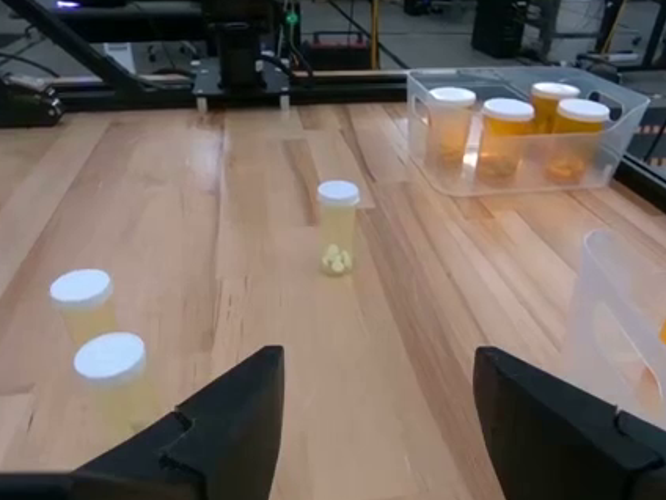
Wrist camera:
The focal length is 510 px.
**Question:** do i go right to grab the white cap at (80, 290)? Answer yes or no.
**Answer:** No.

**Question:** How far ahead of the fingertips, in the direction they point, is the white cap at (80, 290)? Give it in centimeters.
**Answer:** Roughly 12.6 cm.

